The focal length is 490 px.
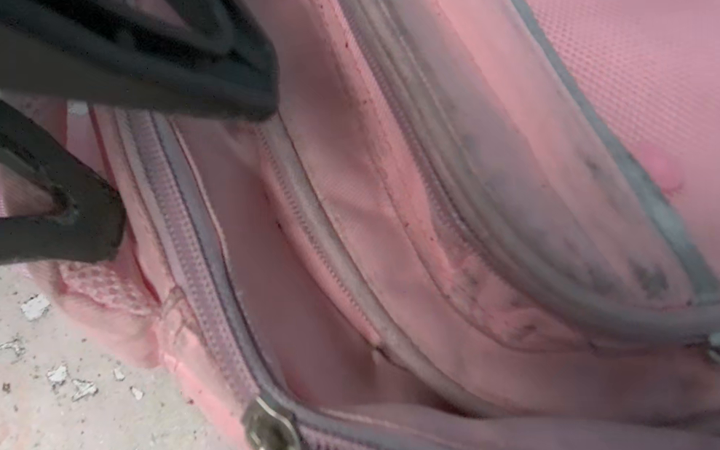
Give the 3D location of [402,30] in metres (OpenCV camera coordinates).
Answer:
(0.010, -0.048, 0.137)

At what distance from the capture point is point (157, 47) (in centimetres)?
6.5

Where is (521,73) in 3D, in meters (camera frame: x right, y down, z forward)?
(0.040, -0.036, 0.139)

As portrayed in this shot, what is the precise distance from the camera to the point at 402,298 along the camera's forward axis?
0.425 feet

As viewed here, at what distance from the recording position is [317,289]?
0.437 ft

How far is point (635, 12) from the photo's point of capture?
0.16 meters

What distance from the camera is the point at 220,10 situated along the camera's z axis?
77mm

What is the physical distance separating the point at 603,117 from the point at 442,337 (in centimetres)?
6.7

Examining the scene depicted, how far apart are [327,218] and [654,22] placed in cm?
10.4

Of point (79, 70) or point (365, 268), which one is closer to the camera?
point (79, 70)

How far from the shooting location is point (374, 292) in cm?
12.9

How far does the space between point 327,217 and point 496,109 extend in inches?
1.92

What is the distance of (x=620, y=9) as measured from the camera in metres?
0.16

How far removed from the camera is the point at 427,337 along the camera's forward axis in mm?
128

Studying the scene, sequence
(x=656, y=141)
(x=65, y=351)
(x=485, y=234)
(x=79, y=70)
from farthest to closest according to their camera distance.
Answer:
1. (x=65, y=351)
2. (x=656, y=141)
3. (x=485, y=234)
4. (x=79, y=70)

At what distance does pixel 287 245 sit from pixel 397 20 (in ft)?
0.21

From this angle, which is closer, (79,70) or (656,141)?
(79,70)
